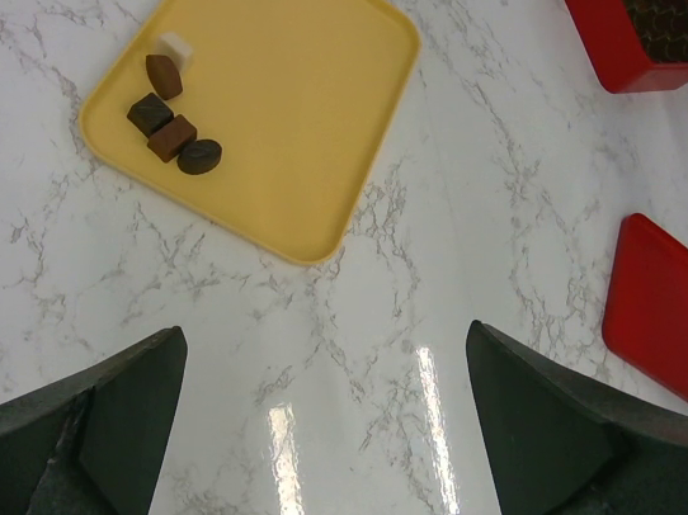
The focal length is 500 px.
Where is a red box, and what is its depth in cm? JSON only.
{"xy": [623, 67], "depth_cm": 61.4}
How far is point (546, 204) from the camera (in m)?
0.542
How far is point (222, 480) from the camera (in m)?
0.344
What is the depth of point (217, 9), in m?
0.438
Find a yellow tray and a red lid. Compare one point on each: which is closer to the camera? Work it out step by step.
Yellow tray: at (300, 71), depth ≈ 45.6 cm
Red lid: at (667, 305), depth ≈ 57.6 cm
Depths: 45.6 < 57.6
Closer: yellow tray
